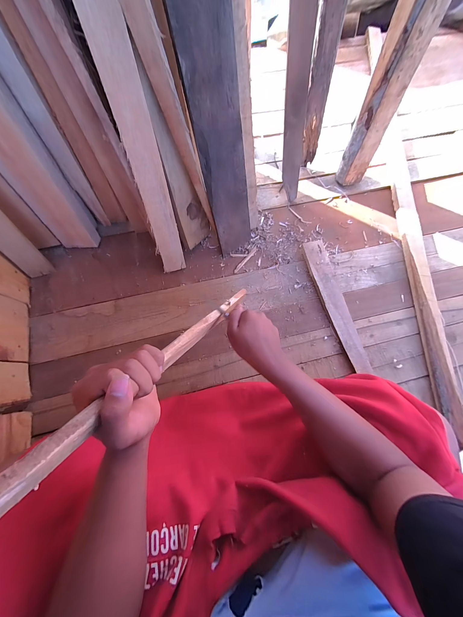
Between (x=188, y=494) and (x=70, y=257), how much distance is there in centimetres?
62.3

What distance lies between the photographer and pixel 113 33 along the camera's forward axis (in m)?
0.309

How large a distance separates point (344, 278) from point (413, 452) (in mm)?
427

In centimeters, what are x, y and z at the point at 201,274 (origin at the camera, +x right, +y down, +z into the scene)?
(-8.3, -9.5, 62.4)

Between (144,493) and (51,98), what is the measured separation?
0.672 meters

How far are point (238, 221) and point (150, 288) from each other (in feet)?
0.948

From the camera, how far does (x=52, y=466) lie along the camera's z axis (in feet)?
0.549

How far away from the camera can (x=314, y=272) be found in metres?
0.610

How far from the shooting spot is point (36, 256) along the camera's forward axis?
55.3 centimetres

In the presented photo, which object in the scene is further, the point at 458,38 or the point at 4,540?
the point at 458,38

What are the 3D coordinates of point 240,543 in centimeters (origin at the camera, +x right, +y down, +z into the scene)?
(1.3, 33.3, 31.9)

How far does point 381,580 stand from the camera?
269mm

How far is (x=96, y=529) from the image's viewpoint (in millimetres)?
236

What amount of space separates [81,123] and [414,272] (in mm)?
863

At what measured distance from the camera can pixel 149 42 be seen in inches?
12.44

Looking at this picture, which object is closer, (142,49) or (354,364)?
(142,49)

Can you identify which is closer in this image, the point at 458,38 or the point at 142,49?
the point at 142,49

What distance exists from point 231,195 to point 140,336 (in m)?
0.403

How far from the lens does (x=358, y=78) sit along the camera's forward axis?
0.837 m

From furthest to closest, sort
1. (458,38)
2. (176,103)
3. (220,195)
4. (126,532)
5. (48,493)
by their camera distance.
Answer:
(458,38)
(220,195)
(176,103)
(48,493)
(126,532)

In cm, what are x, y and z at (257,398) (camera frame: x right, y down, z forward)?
(5.8, 19.6, 49.2)

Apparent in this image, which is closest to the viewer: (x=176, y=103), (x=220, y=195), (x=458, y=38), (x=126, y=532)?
(x=126, y=532)

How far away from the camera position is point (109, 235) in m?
0.639
